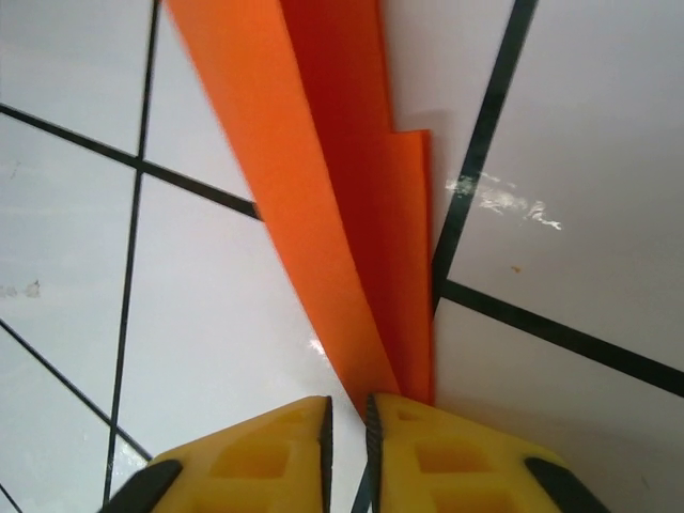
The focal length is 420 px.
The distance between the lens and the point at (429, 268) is 85 millimetres.
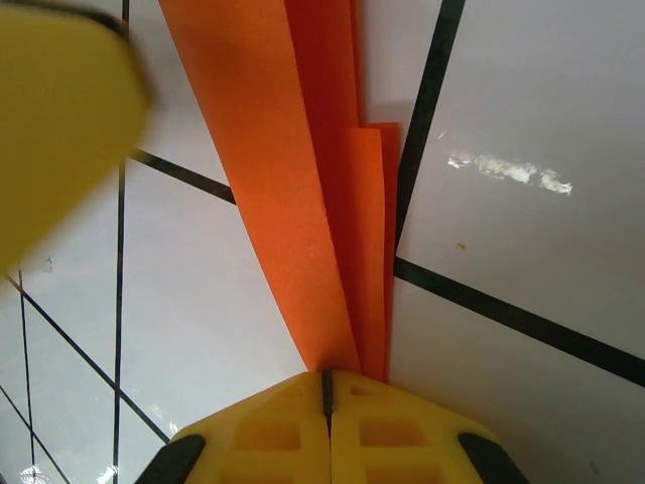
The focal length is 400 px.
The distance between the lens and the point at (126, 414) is 164 millimetres.
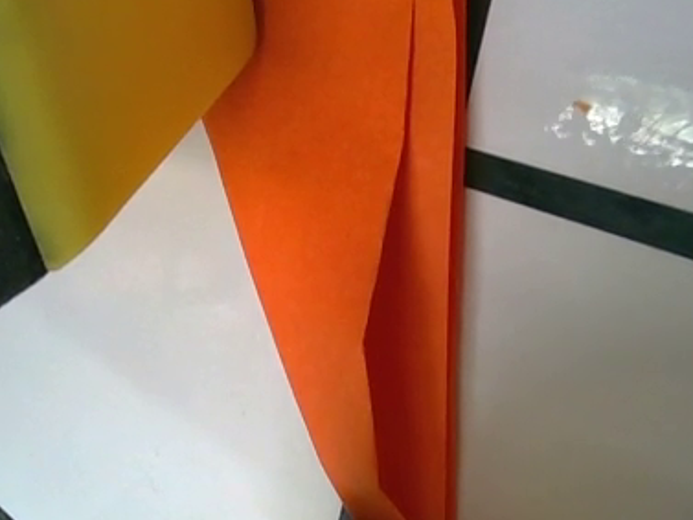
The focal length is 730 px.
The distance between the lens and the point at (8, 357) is 140 millimetres.
